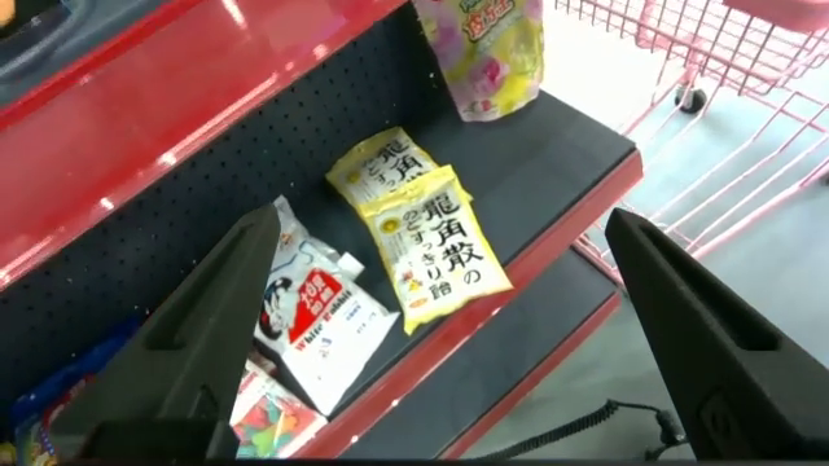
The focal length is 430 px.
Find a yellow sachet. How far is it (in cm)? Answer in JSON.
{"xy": [444, 271], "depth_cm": 49.6}
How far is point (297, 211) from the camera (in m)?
0.613
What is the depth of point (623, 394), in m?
0.881
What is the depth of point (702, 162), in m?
1.040
